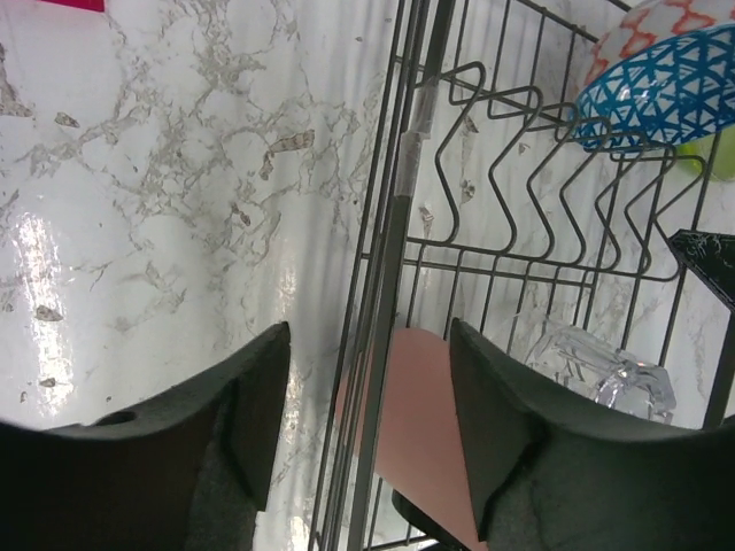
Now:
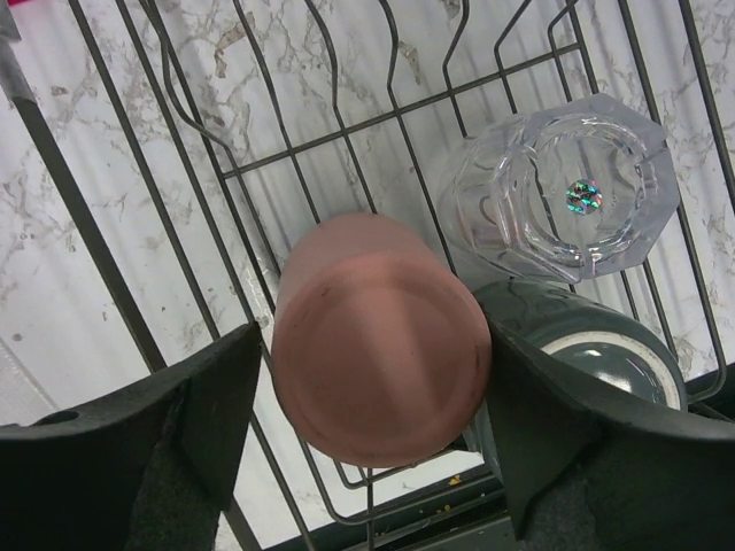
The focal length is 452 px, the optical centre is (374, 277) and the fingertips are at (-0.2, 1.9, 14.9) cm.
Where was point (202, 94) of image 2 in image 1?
[238, 187]
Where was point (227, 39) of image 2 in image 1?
[282, 145]
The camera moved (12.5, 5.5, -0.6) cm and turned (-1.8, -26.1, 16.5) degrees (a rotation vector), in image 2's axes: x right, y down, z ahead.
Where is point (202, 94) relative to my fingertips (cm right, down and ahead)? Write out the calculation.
In image 1: (238, 187)
Lens distortion: small
Without the rotation = (238, 187) rotated by (1.8, 26.1, -16.5) degrees = (424, 188)
Disparity in x = 424 - 202 = 222 px
Pixels from centre = 424 - 374 = 50 px
Depth = (focal length × move right - pixels from centre × move ahead) / disparity = (452 × 12.5 - 50 × (-0.6)) / 222 = (5650 - (-30)) / 222 = 5680 / 222 = 25.6 cm
Right of the camera = (x - centre x) × depth / focal length = (202 - 374) × 25.6 / 452 = -9.7 cm
Down from the camera = (y - centre y) × depth / focal length = (94 - 277) × 25.6 / 452 = -10.4 cm
From the fingertips = (right, down, depth) - fingertips = (-9.7, -10.4, 25.6) - (-0.2, 1.9, 14.9) = (-9.5, -12.3, 10.7) cm
Between the fingers? no
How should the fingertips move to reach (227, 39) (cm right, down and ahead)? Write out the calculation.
In image 1: (282, 145)
Lens distortion: small
Without the rotation = (282, 145) rotated by (1.8, 26.1, -16.5) degrees = (452, 132)
Disparity in x = 452 - 227 = 225 px
Pixels from centre = 452 - 374 = 78 px
Depth = (focal length × move right - pixels from centre × move ahead) / disparity = (452 × 12.5 - 78 × (-0.6)) / 225 = (5650 - (-46.8)) / 225 = 5696.8 / 225 = 25.3 cm
Right of the camera ≈ -8.3 cm
Down from the camera ≈ -13.5 cm
From the fingertips = (right, down, depth) - fingertips = (-8.3, -13.5, 25.3) - (-0.2, 1.9, 14.9) = (-8.1, -15.4, 10.4) cm
Between the fingers? no
